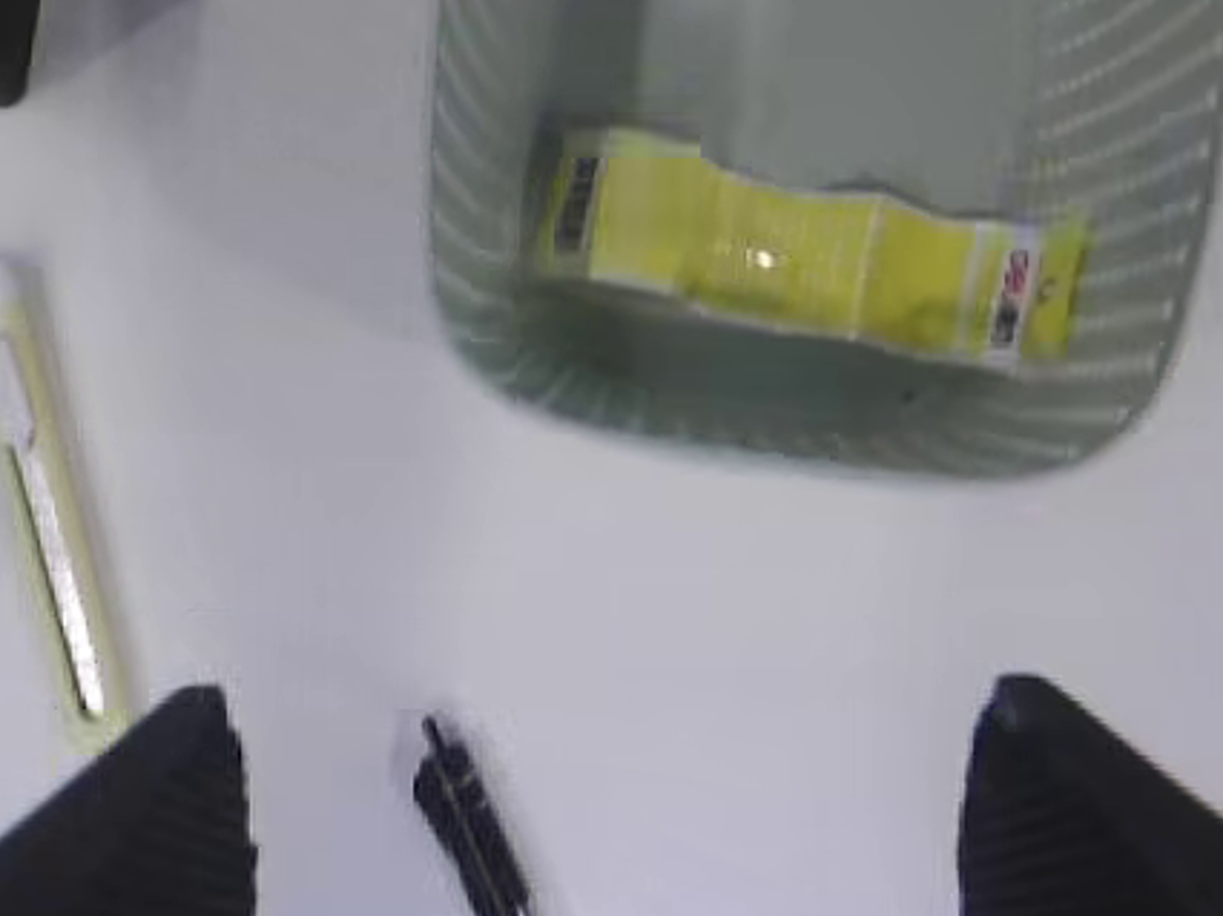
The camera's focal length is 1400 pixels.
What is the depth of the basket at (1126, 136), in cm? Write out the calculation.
Actual size ~ 20.3 cm
Opposite edges: (429, 134), (1221, 134)
Apparent size = 1221 - 429 = 792 px
Depth = focal length * actual size / apparent size = 1400 * 20.3 / 792 = 35.9 cm
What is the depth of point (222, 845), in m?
0.11
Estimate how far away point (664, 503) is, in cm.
35.6
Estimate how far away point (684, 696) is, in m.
0.35
